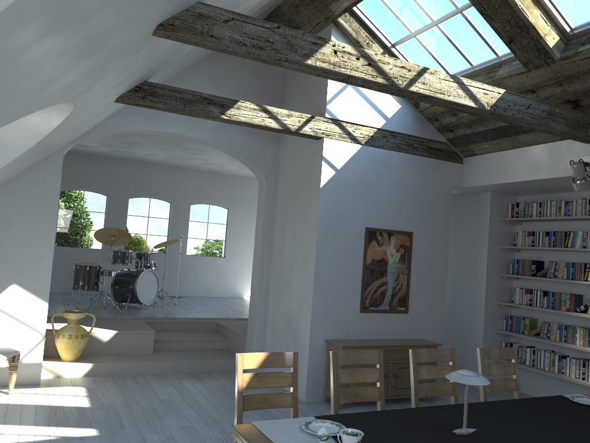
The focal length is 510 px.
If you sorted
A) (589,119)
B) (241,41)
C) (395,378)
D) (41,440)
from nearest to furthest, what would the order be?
(241,41) → (41,440) → (589,119) → (395,378)

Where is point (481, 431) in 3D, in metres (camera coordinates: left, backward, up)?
(-1.11, -3.03, -1.24)

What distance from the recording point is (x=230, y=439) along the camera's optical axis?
4579 millimetres

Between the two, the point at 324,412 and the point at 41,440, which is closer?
the point at 41,440

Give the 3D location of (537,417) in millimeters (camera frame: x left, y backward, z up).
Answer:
(-1615, -3405, -1304)

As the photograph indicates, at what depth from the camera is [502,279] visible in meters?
7.32

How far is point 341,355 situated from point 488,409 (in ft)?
3.51

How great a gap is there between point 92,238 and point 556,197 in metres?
8.93

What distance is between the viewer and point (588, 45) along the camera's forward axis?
4.57 metres

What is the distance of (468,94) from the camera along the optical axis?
4.45m

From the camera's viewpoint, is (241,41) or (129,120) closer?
(241,41)

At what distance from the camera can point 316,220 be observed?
6.05m

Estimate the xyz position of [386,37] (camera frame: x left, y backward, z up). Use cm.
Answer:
(-112, -629, 226)

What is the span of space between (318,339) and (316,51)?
343 centimetres

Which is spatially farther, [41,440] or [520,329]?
[520,329]

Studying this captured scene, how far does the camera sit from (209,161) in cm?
1059

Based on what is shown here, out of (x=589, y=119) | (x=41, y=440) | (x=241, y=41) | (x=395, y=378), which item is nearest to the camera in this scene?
(x=241, y=41)

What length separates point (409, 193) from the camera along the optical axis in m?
6.61

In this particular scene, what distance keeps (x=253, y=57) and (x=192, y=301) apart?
25.5 feet

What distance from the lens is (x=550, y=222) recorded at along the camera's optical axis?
6974 mm

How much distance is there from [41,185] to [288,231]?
299 centimetres

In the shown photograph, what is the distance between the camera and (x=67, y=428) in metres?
4.55

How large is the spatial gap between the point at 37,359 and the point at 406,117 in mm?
5310
